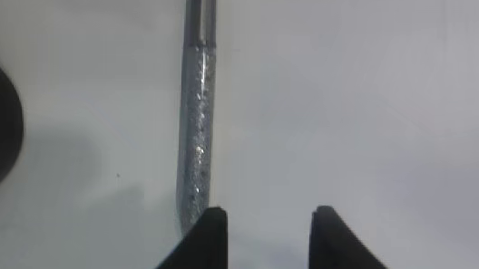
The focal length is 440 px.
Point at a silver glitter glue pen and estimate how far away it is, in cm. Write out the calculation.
Position in the image: (199, 72)
Edges: (181, 105), (213, 106)
Apparent size = √((213 − 181)² + (106 − 105)²) = 32 px
Real size ≈ 1.6 cm
Distance from the camera = focal length × real size / apparent size = 440 × 1.6 / 32 = 22.0 cm
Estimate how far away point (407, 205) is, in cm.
22.3
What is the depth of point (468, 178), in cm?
22.3
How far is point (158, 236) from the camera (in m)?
0.226
